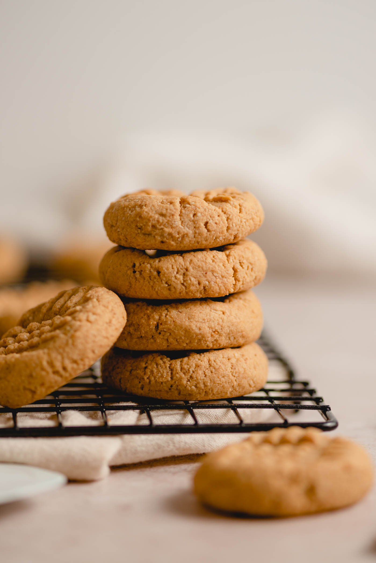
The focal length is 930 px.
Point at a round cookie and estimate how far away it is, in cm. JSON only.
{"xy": [186, 373], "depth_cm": 33.6}
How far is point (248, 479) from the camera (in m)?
0.27
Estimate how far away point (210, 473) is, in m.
0.27
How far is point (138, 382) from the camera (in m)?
0.34
